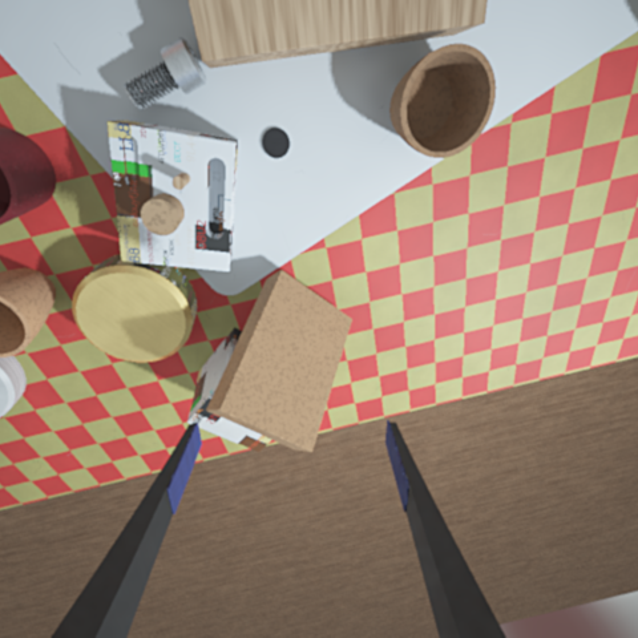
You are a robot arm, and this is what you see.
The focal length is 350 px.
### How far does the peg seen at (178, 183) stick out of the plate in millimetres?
20

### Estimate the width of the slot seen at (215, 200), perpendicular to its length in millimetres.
11

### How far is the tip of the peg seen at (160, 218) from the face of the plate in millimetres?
19

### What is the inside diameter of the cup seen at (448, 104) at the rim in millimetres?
52

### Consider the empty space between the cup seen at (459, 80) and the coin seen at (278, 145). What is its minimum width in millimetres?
71

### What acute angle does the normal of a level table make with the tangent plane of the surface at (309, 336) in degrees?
40

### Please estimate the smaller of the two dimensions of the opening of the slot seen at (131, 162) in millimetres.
9

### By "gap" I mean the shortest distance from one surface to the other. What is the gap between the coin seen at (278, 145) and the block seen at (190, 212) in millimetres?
16

